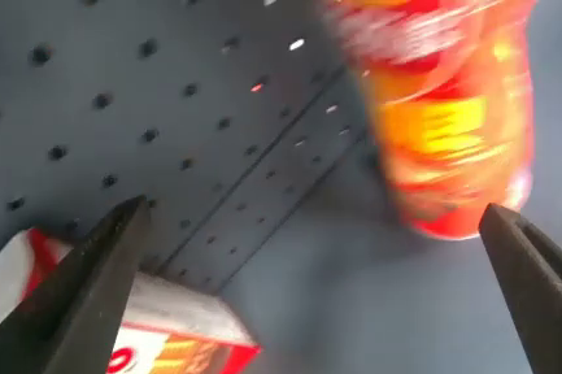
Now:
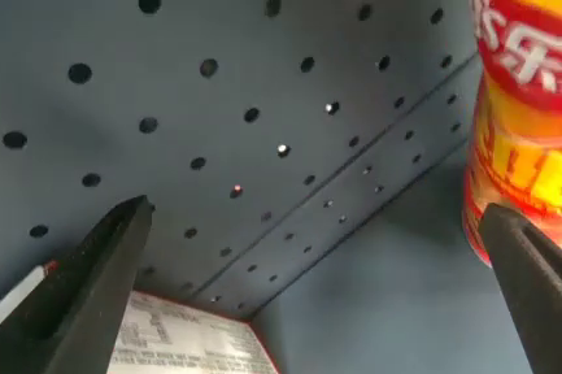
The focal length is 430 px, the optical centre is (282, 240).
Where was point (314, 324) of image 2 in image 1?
[276, 287]
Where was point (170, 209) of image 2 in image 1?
[130, 181]
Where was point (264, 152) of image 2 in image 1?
[206, 125]
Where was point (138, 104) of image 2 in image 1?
[95, 81]
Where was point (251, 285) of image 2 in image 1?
[213, 257]
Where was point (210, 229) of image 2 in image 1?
[168, 200]
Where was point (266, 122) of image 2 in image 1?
[204, 96]
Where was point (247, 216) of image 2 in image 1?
[200, 187]
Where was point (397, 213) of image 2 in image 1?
[336, 180]
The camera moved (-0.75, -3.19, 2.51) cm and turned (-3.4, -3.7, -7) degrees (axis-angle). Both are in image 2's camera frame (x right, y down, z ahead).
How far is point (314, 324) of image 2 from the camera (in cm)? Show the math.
Match in image 1: (276, 287)
Lens distortion: small
With the camera's turn undone = (276, 287) rotated by (3.4, 3.7, 7) degrees = (300, 262)
Parallax in y = 262 - 324 = -62 px
Pixels from centre = 262 - 240 = 22 px
Depth = (focal length × move down - pixels from centre × move ahead) / parallax = (430 × (-3.19) - 22 × 2.51) / (-62) = (-1371.7 - 55.22) / (-62) = -1426.92 / (-62) = 23.0 cm
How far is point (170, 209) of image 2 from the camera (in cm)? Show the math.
Match in image 1: (130, 181)
Lens distortion: small
With the camera's turn undone = (130, 181) rotated by (3.4, 3.7, 7) degrees = (169, 140)
Parallax in y = 140 - 209 = -69 px
Pixels from centre = 140 - 240 = -100 px
Depth = (focal length × move down - pixels from centre × move ahead) / parallax = (430 × (-3.19) - (-100) × 2.51) / (-69) = (-1371.7 - (-251)) / (-69) = -1120.7 / (-69) = 16.2 cm
